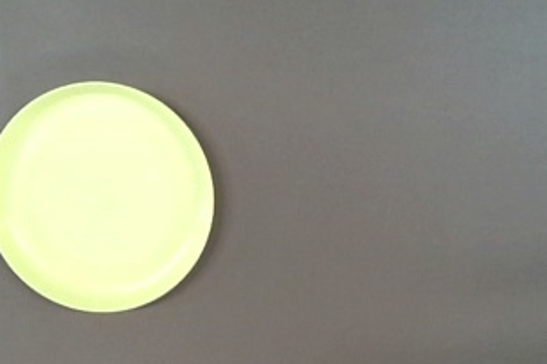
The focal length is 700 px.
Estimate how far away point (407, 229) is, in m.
0.576
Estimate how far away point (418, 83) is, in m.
0.554
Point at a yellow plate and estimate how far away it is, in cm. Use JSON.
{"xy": [99, 186], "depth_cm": 57.1}
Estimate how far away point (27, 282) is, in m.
0.581
